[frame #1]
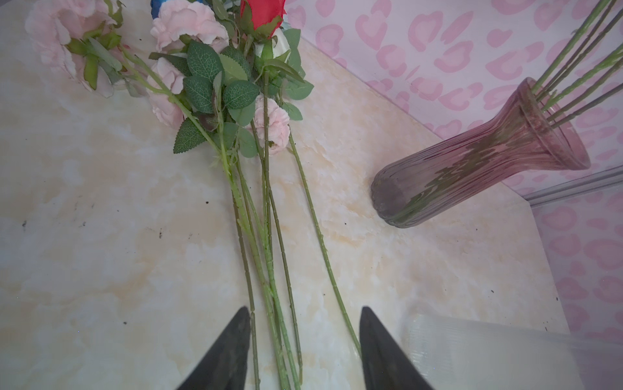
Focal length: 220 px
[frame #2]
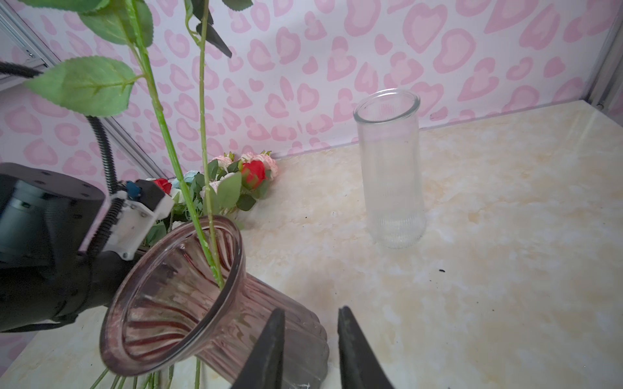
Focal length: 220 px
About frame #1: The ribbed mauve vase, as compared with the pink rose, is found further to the right in the image.
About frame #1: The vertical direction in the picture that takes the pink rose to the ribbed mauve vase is down.
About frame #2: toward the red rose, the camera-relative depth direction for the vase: farther
